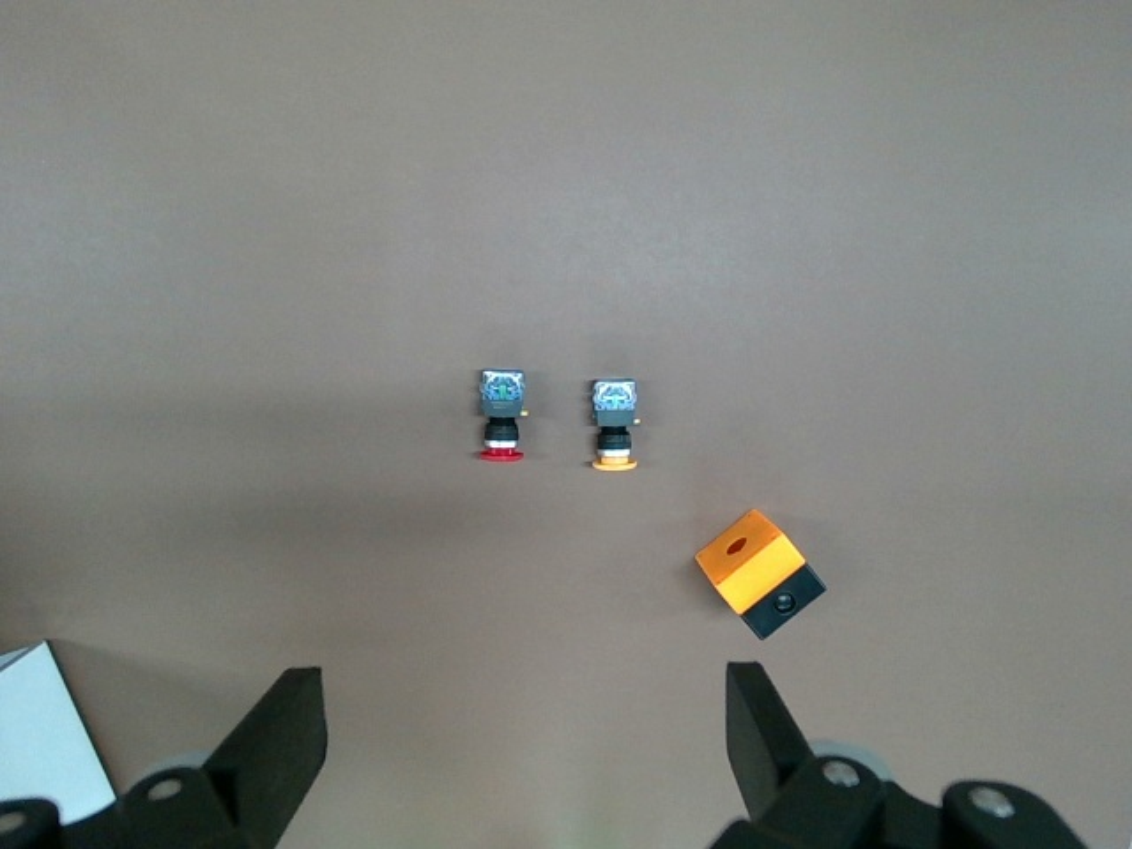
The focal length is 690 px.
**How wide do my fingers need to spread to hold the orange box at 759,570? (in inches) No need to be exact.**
I'd put it at 3 in.

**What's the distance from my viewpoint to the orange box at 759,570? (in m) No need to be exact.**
I'd estimate 0.56 m.

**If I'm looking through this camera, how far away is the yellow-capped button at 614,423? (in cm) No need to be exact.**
About 58 cm from the camera.

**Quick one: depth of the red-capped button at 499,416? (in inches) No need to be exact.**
About 22 in from the camera.

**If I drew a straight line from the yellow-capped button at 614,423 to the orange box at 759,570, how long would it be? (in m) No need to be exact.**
About 0.17 m, straight-line.

